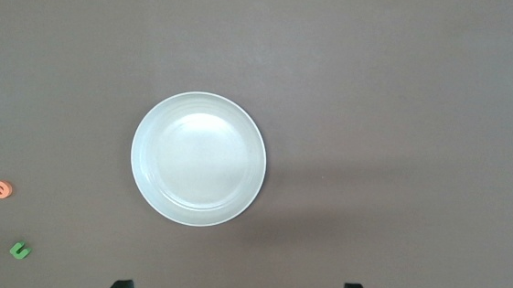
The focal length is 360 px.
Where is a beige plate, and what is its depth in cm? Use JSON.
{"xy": [199, 157], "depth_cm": 53.6}
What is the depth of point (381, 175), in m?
0.537
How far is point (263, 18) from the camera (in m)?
0.511
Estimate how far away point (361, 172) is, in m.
0.538
